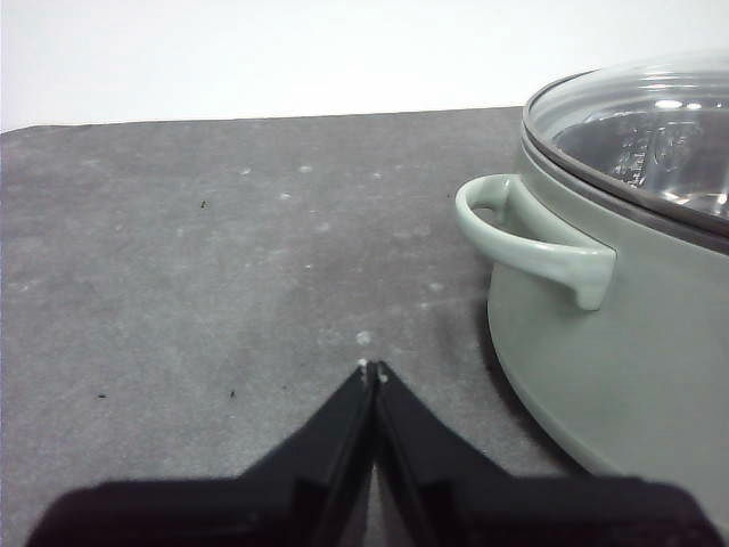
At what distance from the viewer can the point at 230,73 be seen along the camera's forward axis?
696 millimetres

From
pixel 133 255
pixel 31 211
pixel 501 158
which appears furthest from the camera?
pixel 501 158

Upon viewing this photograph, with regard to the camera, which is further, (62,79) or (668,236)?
(62,79)

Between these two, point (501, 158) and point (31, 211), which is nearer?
point (31, 211)

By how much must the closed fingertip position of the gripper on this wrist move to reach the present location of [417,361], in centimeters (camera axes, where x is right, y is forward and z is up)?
(2.6, 17.5, -2.5)

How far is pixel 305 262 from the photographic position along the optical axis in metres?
0.403

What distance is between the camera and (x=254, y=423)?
0.272 m

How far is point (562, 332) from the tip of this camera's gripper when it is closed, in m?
0.102

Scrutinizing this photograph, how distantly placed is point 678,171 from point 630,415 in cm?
19.2

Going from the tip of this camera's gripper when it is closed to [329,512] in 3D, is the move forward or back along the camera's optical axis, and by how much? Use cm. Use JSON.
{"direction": "back", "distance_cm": 5.8}

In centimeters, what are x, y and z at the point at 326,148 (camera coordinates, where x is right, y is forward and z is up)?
(-5.6, 61.8, 15.0)

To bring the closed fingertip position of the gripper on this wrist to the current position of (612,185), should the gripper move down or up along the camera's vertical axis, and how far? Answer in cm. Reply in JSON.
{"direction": "up", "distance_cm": 5.6}

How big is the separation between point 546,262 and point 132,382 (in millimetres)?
240

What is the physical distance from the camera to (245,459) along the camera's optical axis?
253 mm

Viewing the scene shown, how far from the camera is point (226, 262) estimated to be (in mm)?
406

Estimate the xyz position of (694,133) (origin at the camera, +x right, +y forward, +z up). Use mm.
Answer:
(190, 308, 83)

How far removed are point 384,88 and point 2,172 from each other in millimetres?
475

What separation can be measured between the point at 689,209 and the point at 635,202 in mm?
16

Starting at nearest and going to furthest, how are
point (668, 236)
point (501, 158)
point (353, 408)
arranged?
point (353, 408)
point (668, 236)
point (501, 158)

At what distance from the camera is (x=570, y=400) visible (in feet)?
0.700

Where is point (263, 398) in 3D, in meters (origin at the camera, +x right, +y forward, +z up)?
(-0.060, 0.286, -0.069)

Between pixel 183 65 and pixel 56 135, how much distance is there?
191mm

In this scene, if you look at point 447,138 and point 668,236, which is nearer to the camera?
point 668,236

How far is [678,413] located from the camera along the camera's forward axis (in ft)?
0.570

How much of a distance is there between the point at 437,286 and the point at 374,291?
4.6cm

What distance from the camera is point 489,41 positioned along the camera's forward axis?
70.0cm

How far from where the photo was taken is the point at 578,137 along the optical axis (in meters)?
0.282
